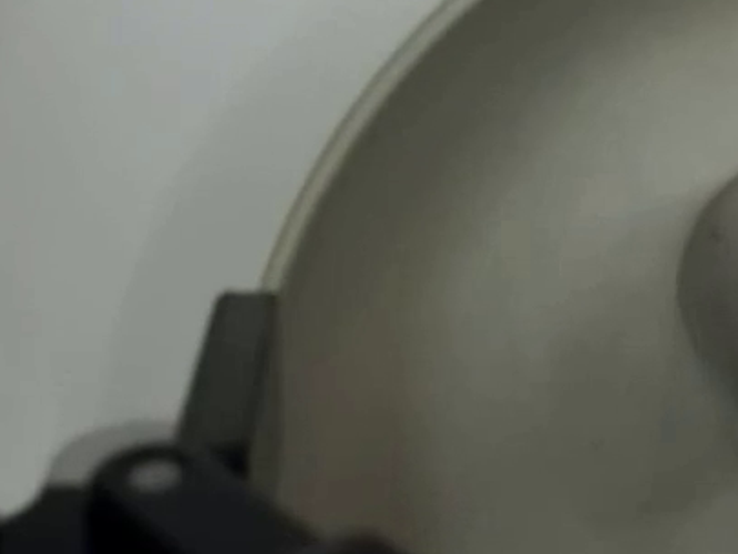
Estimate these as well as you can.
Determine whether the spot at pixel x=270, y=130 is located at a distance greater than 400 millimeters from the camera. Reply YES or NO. NO.
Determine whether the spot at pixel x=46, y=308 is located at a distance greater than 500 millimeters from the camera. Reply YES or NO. NO.
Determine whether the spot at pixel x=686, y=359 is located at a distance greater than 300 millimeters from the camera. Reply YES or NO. NO.
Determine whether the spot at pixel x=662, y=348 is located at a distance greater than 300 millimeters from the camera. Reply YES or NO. NO.
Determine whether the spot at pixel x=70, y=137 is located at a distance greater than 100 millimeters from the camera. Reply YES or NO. YES.
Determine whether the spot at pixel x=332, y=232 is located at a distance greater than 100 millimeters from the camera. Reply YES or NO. YES.
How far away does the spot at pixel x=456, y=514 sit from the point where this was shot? Roughly 248 millimeters.
